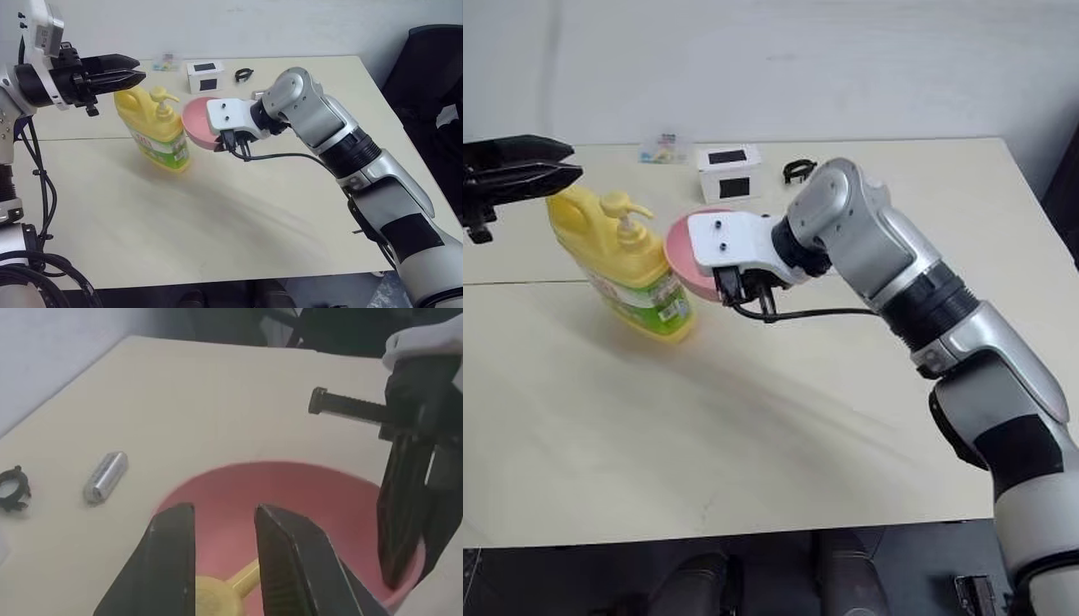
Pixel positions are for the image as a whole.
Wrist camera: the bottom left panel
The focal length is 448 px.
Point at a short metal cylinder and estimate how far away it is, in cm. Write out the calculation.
Location: (105, 475)
Edge pixels: (89, 503), (123, 452)
Span in pixels = sqrt((123 - 89)**2 + (503 - 452)**2) = 61 px
Real span ~ 6.9 cm
Distance = focal length * real span / span in pixels = 448 * 6.9 / 61 = 50.7 cm
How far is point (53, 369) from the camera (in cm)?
74.1
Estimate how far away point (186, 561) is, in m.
0.07
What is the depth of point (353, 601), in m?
0.06
